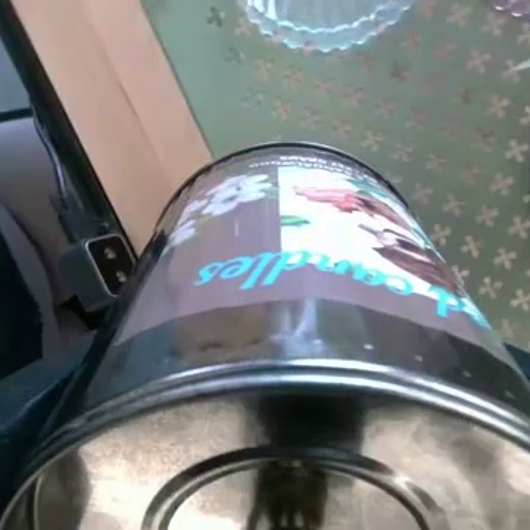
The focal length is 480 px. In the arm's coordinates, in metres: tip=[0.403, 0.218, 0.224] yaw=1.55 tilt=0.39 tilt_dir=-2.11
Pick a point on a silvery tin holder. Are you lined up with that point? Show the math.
Silvery tin holder: at (308, 251)
Spot straight below the gripper: (290, 346)
Gap right in the picture ≈ 0.009 m
Gap up in the picture ≈ 0.025 m
Picture right, in the arm's axes = (cos(yaw), sin(yaw)) = (cos(1.55), sin(1.55)) = (0.021, 1.000)
Picture up, in the arm's axes = (-sin(yaw), cos(yaw)) = (-1.000, 0.021)
Move = gap right · picture right + gap up · picture up = 0.009 · (0.021, 1.000) + 0.025 · (-1.000, 0.021) = (-0.025, 0.010) m
New position = tip + move = (0.403, 0.218) + (-0.025, 0.010) = (0.378, 0.228) m
Distance to move = √((-0.025)² + 0.010²) = 0.027 m
Lined up (within 0.02 m)? 0.027 ≥ 0.02, so no
